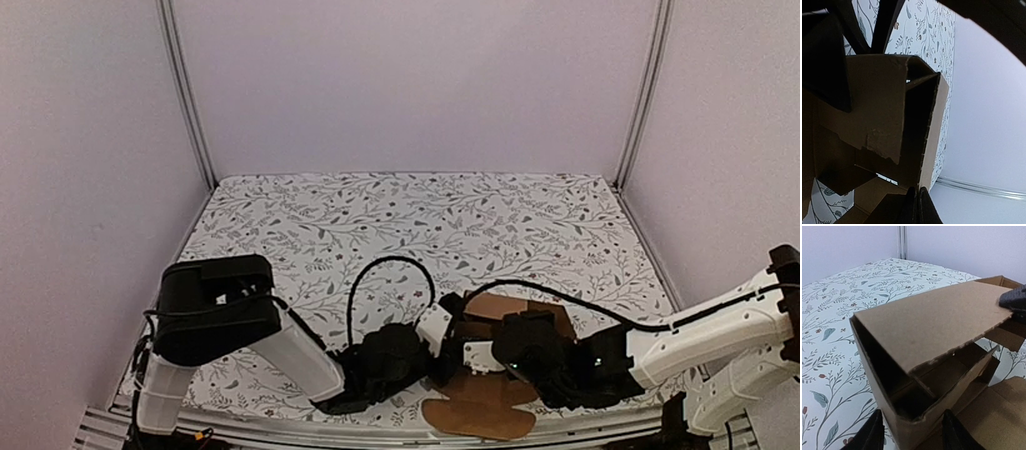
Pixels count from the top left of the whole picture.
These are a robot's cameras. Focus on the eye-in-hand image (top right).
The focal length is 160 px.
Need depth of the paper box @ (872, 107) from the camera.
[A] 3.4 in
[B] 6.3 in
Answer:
[A]
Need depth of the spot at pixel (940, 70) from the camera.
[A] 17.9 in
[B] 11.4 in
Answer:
[A]
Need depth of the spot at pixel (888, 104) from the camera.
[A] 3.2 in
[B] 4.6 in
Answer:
[A]
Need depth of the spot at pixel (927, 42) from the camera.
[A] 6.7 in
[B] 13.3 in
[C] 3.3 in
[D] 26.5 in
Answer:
[B]
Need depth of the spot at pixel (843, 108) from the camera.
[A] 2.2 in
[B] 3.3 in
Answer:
[B]
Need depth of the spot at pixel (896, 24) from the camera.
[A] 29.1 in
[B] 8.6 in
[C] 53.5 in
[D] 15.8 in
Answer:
[B]
